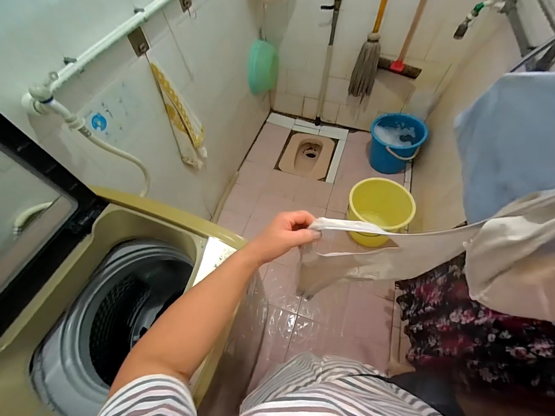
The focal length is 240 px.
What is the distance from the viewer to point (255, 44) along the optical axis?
1.470 meters

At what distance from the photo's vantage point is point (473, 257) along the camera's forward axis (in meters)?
0.299

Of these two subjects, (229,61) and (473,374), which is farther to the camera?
(229,61)

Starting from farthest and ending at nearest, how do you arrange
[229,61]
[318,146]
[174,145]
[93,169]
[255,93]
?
[318,146]
[255,93]
[229,61]
[174,145]
[93,169]

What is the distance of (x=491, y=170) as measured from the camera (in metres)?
0.326

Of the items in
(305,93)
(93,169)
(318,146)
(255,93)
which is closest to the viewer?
(93,169)

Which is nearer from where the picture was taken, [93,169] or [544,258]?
[544,258]

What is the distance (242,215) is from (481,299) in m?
1.431

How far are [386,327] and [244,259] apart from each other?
3.922 ft

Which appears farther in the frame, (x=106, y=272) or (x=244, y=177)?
(x=244, y=177)

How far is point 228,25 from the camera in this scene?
3.903ft

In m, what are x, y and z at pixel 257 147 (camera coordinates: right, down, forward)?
(-0.165, -0.495, 1.962)

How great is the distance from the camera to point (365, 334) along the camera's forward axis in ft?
4.116

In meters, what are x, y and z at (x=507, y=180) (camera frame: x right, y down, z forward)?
(0.297, -0.035, 0.312)

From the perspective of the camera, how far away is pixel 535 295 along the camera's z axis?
27.1 cm

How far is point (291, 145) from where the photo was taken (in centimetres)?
205.1

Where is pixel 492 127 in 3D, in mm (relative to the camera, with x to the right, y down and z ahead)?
(273, -102, 307)

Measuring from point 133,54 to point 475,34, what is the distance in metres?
1.530

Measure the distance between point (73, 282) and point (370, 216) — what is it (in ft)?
4.558

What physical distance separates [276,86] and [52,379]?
1.976 metres

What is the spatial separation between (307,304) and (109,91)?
50.15 inches

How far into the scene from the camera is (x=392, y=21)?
1.321 metres

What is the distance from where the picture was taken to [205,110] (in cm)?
128.7
